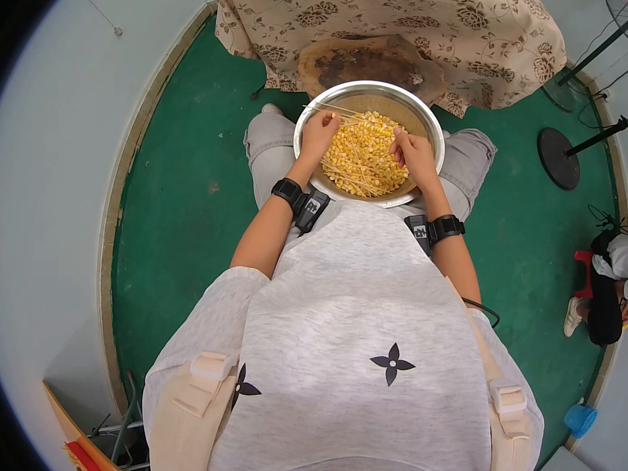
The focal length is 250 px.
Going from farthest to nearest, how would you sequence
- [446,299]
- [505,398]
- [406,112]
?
[406,112] → [446,299] → [505,398]

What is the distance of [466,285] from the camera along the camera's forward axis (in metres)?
0.314

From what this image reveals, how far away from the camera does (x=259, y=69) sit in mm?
1155

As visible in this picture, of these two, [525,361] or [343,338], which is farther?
[525,361]

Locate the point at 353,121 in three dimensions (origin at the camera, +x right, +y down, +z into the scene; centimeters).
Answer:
(8.6, -27.2, 54.4)

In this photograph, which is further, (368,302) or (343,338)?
(368,302)

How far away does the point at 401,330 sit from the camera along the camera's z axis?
7.90 inches

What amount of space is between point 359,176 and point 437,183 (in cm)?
18.5

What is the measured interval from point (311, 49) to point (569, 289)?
5.885 ft

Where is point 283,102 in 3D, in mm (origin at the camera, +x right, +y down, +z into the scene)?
(-170, -640, 1079)

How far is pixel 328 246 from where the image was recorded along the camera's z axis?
338mm

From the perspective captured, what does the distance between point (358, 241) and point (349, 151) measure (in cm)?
27.5

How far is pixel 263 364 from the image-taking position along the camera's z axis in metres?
0.157

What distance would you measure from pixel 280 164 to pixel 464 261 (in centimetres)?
39.2

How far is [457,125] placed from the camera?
1.000 meters

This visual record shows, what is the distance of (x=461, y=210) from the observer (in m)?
0.435

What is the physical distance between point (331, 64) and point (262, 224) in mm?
651

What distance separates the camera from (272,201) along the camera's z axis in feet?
1.288

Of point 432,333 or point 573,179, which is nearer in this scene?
point 432,333

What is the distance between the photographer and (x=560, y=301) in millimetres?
842

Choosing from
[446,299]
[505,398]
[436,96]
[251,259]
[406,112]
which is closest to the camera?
[505,398]

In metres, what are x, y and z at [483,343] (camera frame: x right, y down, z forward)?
(0.172, 0.115, 0.198)

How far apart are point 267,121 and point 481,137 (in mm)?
540
